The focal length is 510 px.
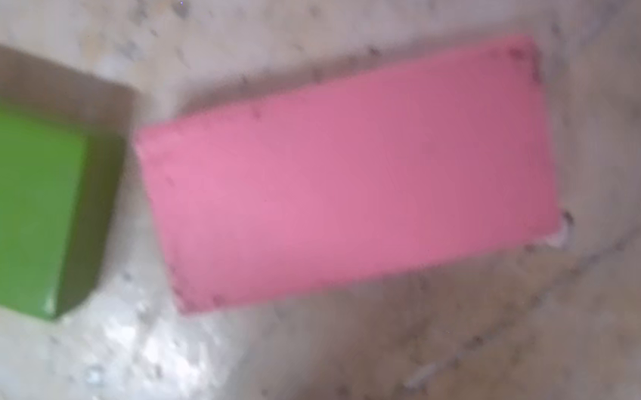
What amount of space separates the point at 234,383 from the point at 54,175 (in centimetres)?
4.6

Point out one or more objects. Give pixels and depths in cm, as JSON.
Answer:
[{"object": "pink block", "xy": [354, 172], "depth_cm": 7.4}]

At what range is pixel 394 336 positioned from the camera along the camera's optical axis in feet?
0.30

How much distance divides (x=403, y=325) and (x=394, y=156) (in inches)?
1.27

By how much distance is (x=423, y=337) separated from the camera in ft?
0.30

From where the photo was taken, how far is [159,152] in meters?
0.07

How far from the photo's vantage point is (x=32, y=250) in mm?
76

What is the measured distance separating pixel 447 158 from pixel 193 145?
0.04 m

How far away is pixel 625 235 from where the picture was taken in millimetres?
88

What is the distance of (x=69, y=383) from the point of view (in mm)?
93

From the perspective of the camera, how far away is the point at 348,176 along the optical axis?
0.07 metres

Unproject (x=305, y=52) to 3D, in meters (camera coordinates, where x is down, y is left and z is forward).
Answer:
(-0.023, 0.003, 0.086)

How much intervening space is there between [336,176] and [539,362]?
0.05m

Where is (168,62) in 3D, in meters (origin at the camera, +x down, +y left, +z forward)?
(-0.022, 0.026, 0.087)

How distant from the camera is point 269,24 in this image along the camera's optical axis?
8.6 centimetres
